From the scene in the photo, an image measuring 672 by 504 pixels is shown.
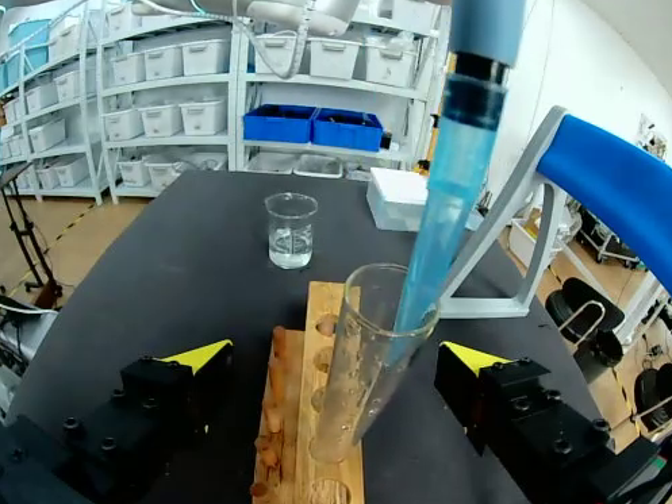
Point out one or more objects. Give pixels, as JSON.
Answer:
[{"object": "rack", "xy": [306, 496]}]

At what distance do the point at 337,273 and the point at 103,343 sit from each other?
310mm

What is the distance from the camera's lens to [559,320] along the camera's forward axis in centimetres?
86.3

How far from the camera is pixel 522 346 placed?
0.294 m

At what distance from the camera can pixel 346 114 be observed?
1.977 m

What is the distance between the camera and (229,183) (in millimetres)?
576

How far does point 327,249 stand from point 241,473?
0.317 meters

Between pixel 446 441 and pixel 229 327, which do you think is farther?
pixel 229 327

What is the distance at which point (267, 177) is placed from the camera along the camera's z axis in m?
0.617

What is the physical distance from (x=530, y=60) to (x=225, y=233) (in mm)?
2798

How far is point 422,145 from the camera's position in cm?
165.0

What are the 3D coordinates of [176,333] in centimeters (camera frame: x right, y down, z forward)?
(-17.2, 8.8, 26.5)

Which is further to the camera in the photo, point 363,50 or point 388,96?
point 388,96

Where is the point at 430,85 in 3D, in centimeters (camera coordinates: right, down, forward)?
(56.3, -98.7, 142.4)

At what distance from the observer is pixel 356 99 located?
1967 mm

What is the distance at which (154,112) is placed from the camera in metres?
1.477

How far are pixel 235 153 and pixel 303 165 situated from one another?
19.74 inches

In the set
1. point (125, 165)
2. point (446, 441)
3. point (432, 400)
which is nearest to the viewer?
point (446, 441)
